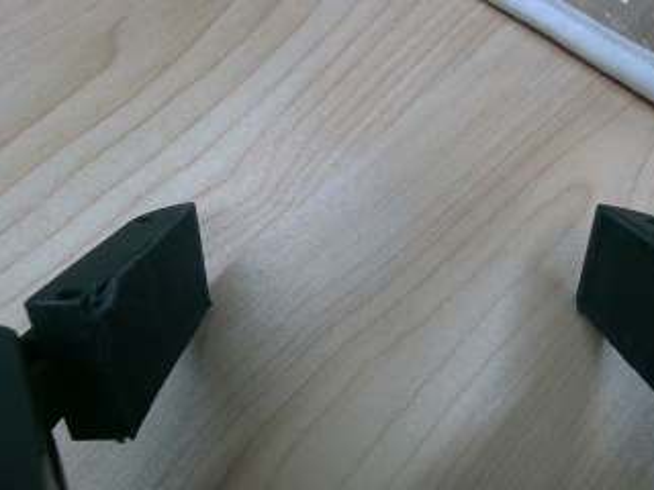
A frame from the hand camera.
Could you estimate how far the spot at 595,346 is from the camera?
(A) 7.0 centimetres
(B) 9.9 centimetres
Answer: B
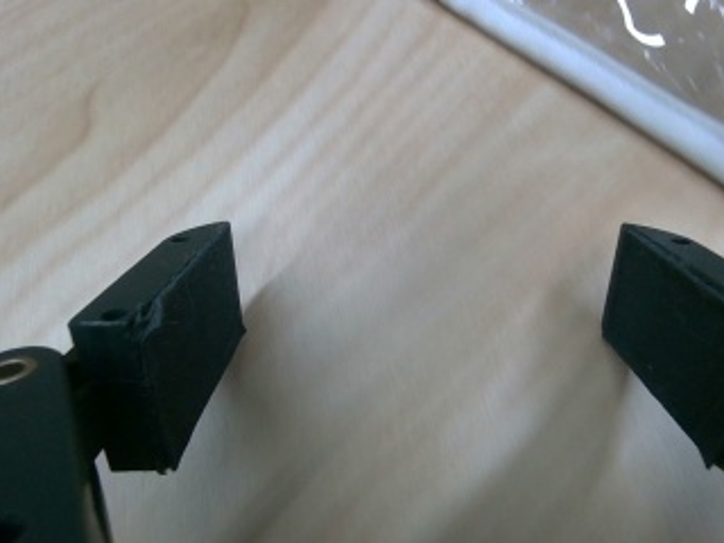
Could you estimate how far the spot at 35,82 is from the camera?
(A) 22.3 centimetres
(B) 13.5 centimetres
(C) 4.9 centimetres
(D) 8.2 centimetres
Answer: B
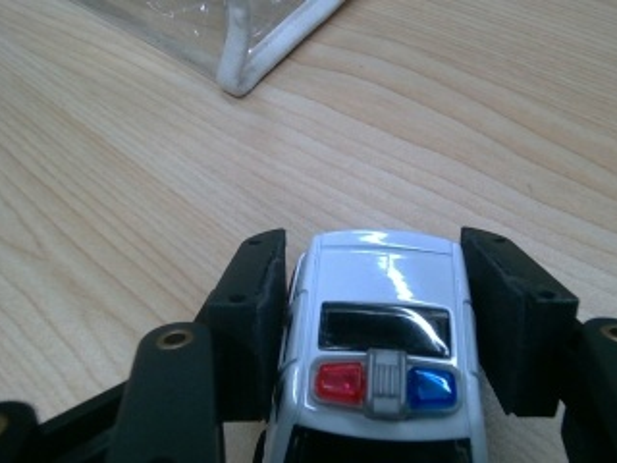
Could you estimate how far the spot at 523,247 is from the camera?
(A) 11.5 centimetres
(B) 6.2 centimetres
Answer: A
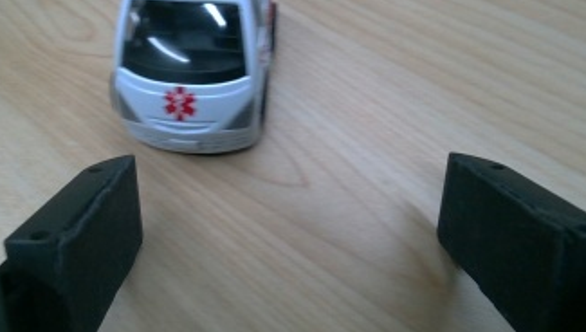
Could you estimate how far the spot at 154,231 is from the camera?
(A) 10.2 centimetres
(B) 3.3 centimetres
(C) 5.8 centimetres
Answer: A
